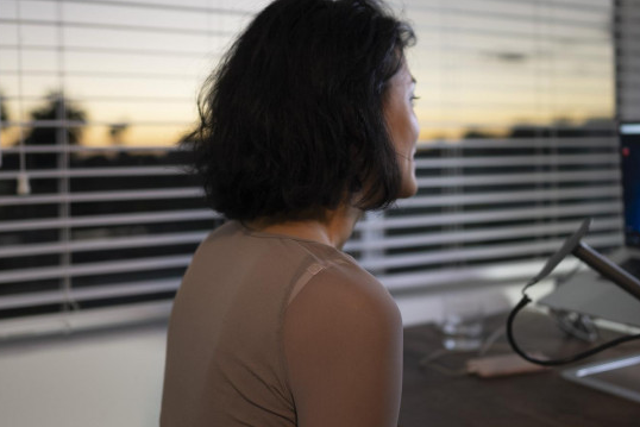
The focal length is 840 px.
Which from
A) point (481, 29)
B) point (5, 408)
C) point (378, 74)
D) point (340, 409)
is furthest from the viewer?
point (481, 29)

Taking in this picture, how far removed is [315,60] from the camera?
3.55 ft

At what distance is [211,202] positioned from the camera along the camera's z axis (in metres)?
1.22

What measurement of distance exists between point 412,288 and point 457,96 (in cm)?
53

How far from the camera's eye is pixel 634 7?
2552 mm

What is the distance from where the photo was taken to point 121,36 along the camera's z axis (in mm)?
1785

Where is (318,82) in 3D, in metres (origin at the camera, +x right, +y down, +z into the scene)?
(0.00, -0.17, 1.08)

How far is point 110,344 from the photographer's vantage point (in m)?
1.78

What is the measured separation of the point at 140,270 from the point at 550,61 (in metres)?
1.34

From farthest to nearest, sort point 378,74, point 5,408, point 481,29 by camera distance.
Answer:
1. point 481,29
2. point 5,408
3. point 378,74

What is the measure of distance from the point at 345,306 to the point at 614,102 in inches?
76.2

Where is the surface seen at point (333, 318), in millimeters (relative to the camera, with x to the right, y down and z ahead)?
(16, 114, 924)

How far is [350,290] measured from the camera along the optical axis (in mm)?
940

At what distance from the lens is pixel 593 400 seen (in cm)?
154

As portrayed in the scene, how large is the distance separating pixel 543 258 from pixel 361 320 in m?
1.64

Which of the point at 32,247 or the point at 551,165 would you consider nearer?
the point at 32,247

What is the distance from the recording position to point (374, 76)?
1.10 meters

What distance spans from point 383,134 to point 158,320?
0.91 meters

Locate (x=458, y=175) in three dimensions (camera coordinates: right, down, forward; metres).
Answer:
(0.38, -0.10, 2.26)

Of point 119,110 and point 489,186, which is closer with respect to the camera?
point 119,110

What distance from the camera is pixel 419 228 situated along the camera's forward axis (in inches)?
89.1

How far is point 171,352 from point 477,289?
51.5 inches

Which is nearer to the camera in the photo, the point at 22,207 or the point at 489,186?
the point at 22,207
